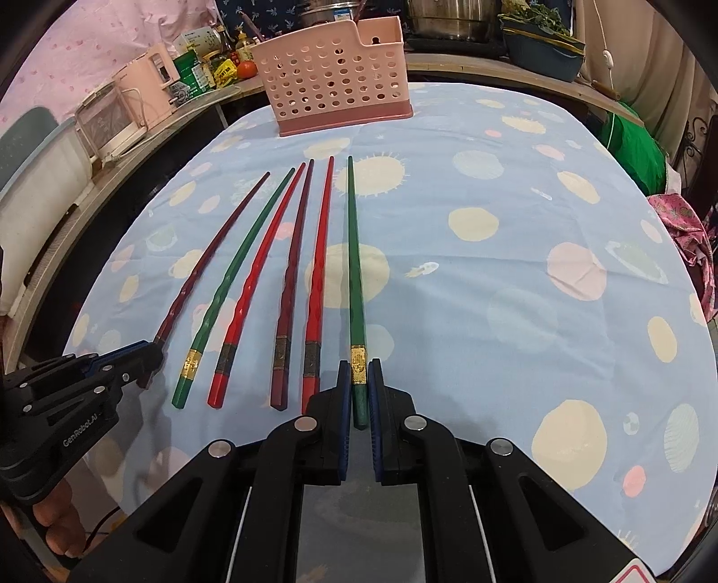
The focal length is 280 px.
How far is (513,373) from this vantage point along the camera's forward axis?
119 millimetres

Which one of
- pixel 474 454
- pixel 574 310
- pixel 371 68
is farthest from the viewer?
pixel 371 68

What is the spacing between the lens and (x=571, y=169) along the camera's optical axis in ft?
0.645

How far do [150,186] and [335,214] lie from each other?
0.626 m

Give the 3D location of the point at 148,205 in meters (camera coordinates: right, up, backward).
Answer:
(-0.327, 0.148, -0.317)

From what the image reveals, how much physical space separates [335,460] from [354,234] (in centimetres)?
14.9

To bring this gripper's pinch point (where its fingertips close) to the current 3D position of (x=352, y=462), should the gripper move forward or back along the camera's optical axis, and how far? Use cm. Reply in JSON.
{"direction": "back", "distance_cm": 1.8}

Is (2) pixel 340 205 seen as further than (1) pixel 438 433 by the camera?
Yes

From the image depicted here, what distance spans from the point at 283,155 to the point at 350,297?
0.737 ft

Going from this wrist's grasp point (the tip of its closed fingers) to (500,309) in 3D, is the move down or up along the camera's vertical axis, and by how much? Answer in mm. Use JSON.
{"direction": "up", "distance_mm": 32}

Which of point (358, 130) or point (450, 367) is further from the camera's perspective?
point (358, 130)

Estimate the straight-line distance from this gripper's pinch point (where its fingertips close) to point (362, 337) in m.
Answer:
0.021

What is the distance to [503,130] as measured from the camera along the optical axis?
25.0 centimetres

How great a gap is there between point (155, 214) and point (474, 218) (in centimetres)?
38.0

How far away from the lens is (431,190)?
200mm

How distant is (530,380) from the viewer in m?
0.115

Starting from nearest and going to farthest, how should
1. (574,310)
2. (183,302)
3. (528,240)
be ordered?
1. (574,310)
2. (528,240)
3. (183,302)

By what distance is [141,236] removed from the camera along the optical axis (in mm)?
266

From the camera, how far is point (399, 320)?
14.7 centimetres

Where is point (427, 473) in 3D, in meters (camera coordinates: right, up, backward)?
(0.016, -0.041, -0.055)

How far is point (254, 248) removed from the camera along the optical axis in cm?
20.1

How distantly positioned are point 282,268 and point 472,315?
12.4 cm

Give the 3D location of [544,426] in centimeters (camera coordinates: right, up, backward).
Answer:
(8.7, -5.9, -10.1)

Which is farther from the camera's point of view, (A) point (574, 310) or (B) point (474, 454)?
(A) point (574, 310)

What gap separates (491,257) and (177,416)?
0.218 m

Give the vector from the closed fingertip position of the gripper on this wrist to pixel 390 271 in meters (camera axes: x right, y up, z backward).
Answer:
(0.016, 0.055, -0.036)

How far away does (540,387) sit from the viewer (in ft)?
0.365
